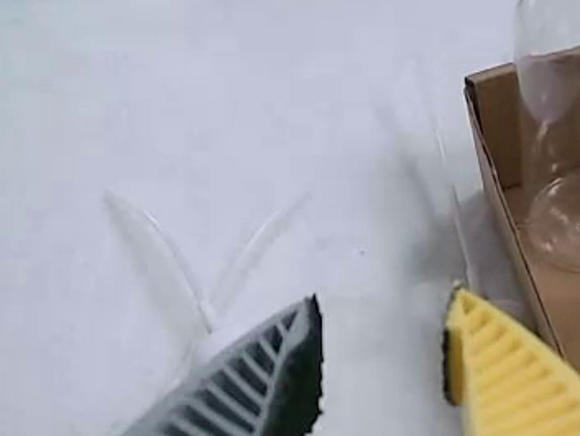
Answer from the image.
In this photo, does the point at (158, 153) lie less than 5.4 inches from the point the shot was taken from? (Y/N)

N

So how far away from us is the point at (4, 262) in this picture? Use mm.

The camera is 307 millimetres from the point at (4, 262).

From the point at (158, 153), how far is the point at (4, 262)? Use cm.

Somewhere around 7.3 centimetres.

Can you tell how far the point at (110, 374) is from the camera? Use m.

Roughly 0.258 metres from the viewpoint.

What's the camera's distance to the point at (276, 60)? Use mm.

About 337 millimetres.

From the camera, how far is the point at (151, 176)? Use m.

About 0.313 metres from the camera.

